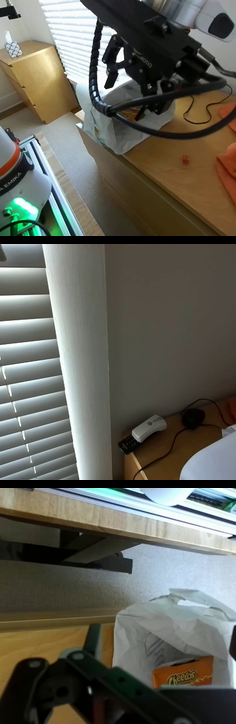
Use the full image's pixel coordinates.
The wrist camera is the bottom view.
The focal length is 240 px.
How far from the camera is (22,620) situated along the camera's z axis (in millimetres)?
384

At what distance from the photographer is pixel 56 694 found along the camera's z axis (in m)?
0.113

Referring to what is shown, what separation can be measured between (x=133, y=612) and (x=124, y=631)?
4.9 centimetres

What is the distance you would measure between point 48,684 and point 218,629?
0.186 m

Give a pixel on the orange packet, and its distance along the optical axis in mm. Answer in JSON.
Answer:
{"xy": [183, 675], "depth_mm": 403}

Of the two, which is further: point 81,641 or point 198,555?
point 198,555

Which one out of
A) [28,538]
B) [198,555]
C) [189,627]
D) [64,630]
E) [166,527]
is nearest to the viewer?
[189,627]

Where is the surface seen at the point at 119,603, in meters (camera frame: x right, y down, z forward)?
(0.006, -0.012, 1.233)

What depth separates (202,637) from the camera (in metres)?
0.266

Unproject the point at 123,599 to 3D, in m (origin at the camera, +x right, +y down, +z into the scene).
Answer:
(0.026, -0.033, 1.241)

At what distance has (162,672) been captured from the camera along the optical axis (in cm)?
38.8

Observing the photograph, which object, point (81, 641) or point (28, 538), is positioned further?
point (28, 538)

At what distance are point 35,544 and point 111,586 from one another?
1.321 feet

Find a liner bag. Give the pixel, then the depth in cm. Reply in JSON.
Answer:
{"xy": [135, 632], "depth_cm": 40.2}

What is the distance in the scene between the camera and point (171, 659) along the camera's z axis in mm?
443

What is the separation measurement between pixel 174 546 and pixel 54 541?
0.691m

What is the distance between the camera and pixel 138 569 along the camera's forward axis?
126.8 centimetres

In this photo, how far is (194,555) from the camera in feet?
4.711

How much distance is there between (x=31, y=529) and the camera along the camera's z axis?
1.037 meters
